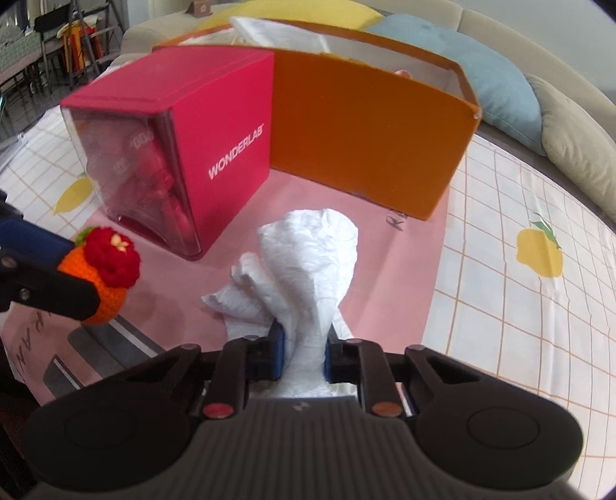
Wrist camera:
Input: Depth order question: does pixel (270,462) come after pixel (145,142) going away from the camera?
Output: no
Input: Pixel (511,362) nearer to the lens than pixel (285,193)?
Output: yes
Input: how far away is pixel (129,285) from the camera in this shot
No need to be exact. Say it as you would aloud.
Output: one hundred sixteen millimetres
